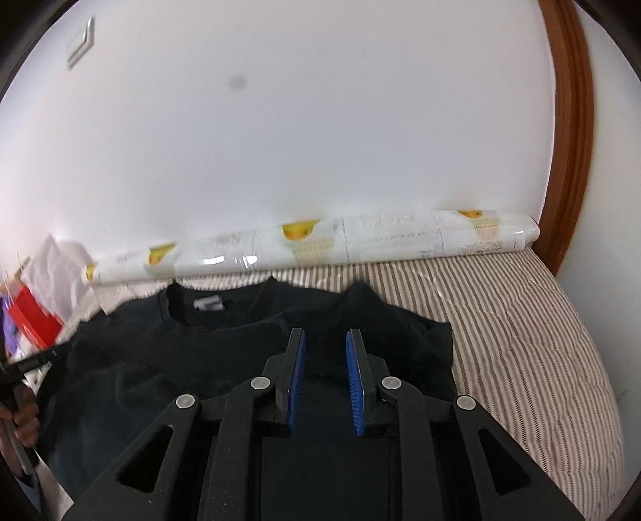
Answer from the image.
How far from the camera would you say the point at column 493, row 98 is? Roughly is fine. 9in
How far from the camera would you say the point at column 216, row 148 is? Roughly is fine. 12in
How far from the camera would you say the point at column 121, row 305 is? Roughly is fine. 12in
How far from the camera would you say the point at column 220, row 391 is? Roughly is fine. 8in
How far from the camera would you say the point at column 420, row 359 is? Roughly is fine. 8in
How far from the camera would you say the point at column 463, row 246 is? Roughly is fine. 12in
